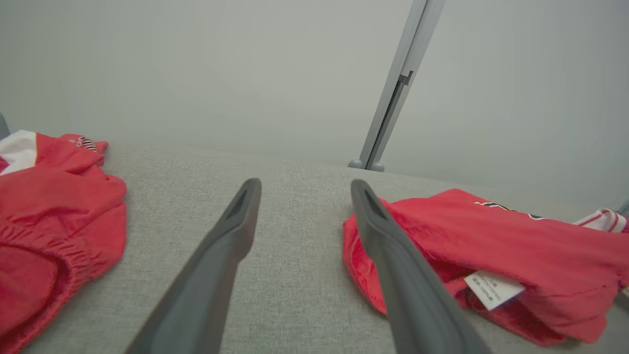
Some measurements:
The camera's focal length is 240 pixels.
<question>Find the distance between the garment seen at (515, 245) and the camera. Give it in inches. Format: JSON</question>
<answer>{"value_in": 8.6}</answer>
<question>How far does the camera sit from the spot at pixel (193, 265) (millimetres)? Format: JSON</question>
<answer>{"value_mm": 66}</answer>
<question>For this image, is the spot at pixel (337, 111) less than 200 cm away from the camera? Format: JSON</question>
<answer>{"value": true}</answer>
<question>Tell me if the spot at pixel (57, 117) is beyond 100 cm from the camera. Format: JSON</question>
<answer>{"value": false}</answer>
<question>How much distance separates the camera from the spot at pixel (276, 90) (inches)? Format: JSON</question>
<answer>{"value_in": 23.3}</answer>
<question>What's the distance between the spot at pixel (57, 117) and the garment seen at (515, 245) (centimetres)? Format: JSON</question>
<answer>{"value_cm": 93.4}</answer>
